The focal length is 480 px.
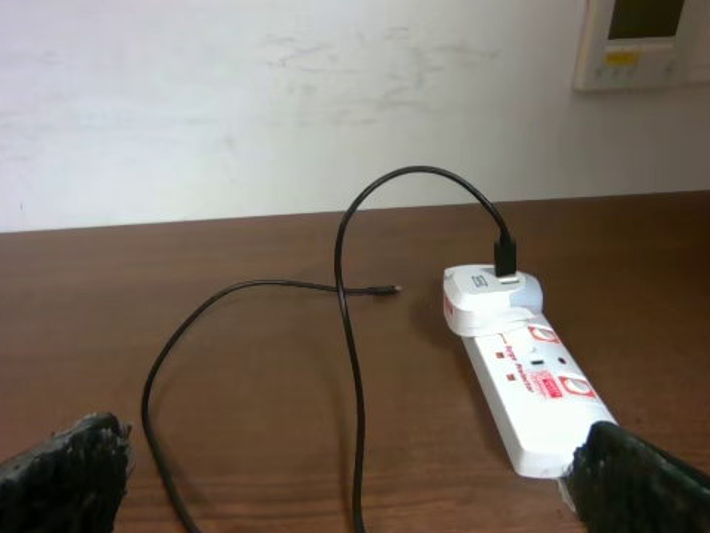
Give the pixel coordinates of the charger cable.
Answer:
[348, 326]

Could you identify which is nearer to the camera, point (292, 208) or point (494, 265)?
point (494, 265)

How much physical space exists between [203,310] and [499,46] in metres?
0.436

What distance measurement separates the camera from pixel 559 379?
12.22 inches

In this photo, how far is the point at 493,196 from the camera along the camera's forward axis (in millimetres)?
639

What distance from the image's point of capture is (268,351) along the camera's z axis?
38.7 centimetres

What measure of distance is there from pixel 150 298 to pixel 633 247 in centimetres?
50.8

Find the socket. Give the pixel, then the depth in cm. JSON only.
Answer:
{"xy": [539, 388], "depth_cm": 30.4}

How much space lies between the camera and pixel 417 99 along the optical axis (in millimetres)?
570

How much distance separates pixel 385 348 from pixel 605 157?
1.449 feet

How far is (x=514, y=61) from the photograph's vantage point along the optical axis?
21.96 inches

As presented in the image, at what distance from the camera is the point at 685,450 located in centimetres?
29.0

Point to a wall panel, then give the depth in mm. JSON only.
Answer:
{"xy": [650, 42], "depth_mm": 551}

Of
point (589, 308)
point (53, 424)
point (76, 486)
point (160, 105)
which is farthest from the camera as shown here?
point (160, 105)

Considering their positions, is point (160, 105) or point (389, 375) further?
point (160, 105)

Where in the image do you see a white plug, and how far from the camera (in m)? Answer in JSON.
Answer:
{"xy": [484, 296], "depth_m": 0.345}

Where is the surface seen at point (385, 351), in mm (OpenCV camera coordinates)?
(24, 67, 382)

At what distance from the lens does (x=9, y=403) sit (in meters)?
0.345

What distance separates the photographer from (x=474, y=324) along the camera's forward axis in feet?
1.142

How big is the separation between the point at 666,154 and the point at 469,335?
476 mm

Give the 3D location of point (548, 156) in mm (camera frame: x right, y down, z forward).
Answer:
(250, -143, 619)
